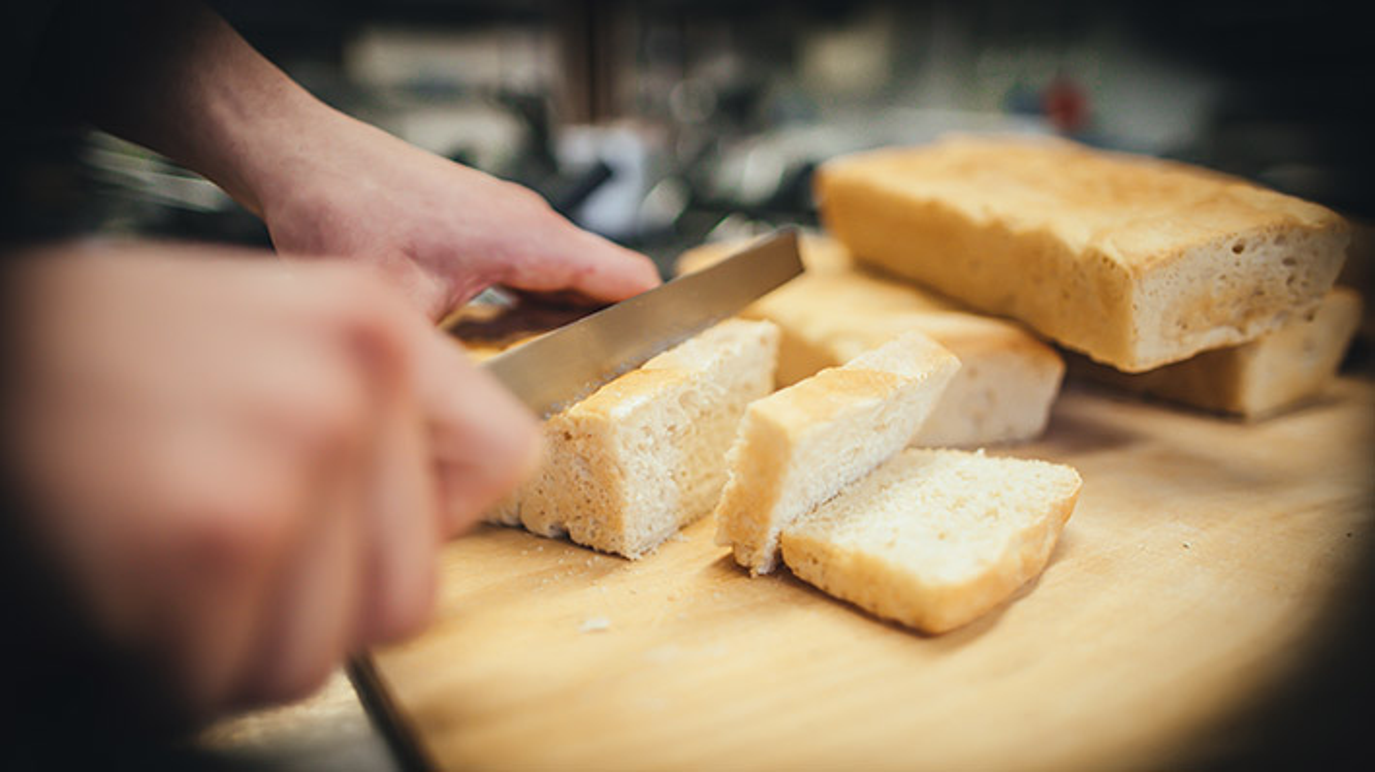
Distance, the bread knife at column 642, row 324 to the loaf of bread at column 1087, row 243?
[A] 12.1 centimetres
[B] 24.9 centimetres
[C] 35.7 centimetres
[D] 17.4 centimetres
[D]
